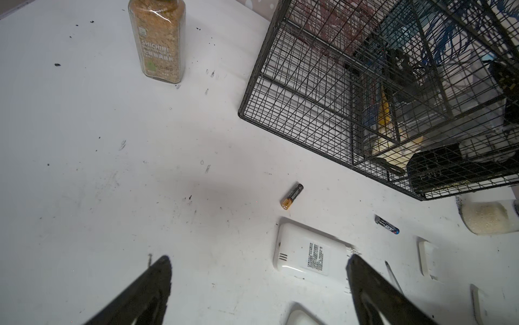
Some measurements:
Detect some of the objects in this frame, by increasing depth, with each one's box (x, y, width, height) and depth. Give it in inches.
1. glass spice jar: [128, 0, 58, 83]; 7.6 in
2. white plastic device: [274, 223, 83, 69]; 8.7 in
3. white plastic device: [418, 241, 23, 41]; 12.2 in

